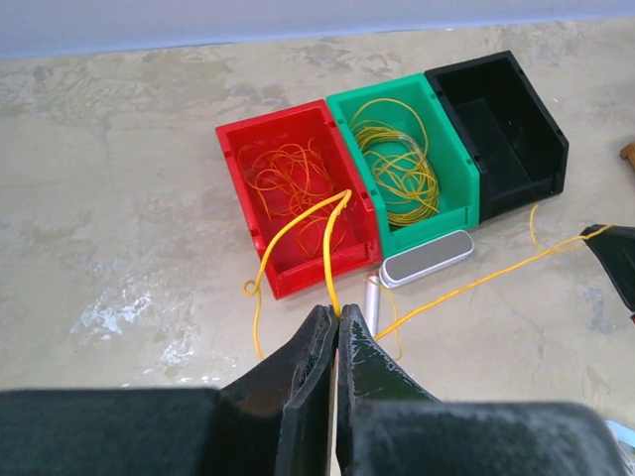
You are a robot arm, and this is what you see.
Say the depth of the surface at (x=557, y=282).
Depth: 0.479 metres.
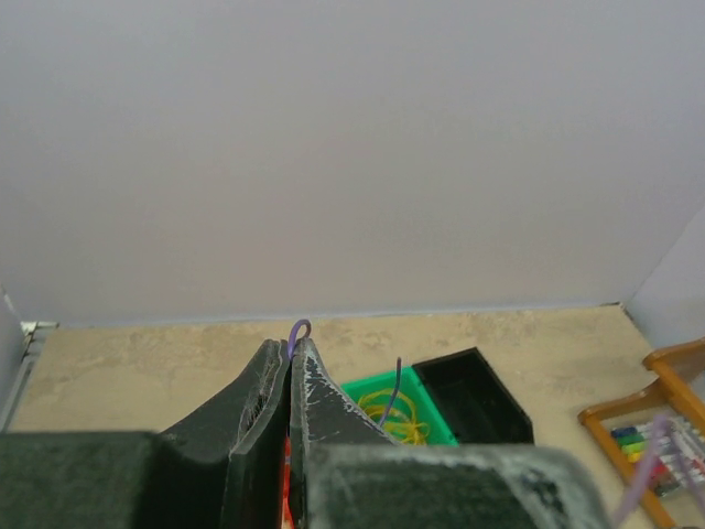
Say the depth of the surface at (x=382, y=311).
Depth: 0.918 metres.
